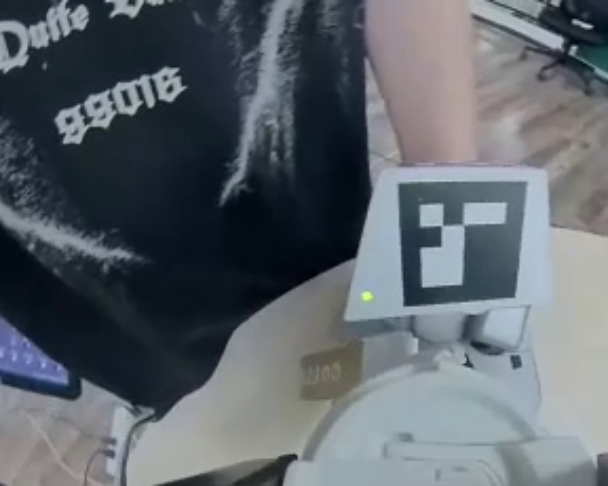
Between the spot at pixel (258, 311) and the spot at pixel (503, 320), the nearer to the camera turns out to be the spot at pixel (503, 320).
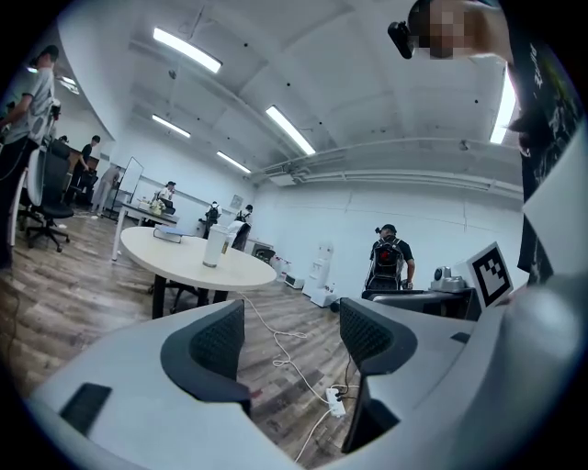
Between the spot at pixel (235, 212) and the spot at pixel (406, 233), the nearer to the camera turns out to be the spot at pixel (406, 233).
